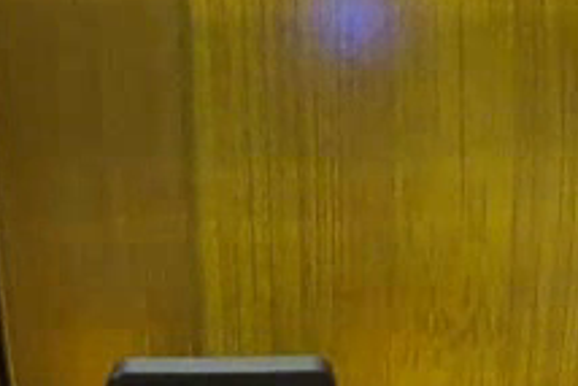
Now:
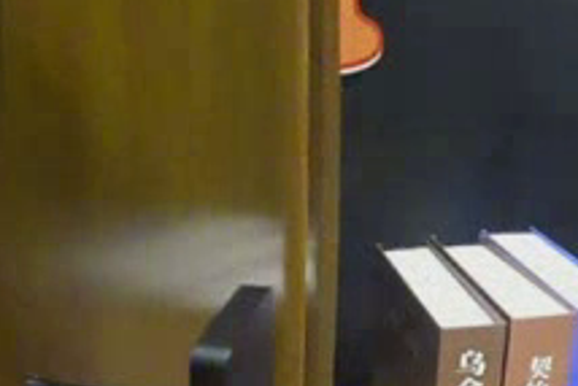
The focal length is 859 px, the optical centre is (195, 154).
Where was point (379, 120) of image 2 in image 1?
out of view
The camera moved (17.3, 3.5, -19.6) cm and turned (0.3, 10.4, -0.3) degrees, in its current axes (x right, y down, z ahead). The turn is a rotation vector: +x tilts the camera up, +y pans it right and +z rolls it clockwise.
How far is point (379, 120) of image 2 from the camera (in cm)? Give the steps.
In image 1: out of view, so can't triangulate
Depth ≈ 85.9 cm
